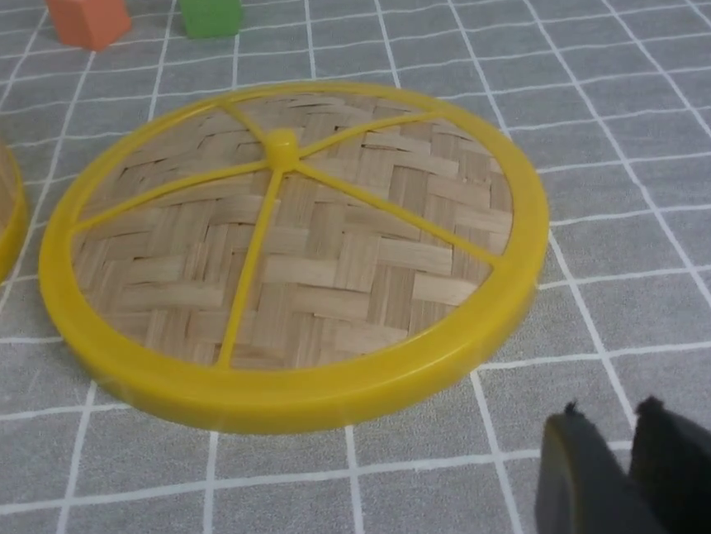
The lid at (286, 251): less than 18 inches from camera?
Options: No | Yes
Yes

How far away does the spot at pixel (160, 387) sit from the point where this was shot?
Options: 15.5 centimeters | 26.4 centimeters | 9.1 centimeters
26.4 centimeters

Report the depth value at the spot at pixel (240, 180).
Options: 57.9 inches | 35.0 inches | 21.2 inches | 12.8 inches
12.8 inches

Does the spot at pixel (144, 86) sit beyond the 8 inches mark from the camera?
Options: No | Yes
Yes

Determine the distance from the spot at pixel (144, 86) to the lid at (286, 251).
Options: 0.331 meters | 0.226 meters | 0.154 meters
0.226 meters

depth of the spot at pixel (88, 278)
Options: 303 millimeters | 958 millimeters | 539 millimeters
303 millimeters

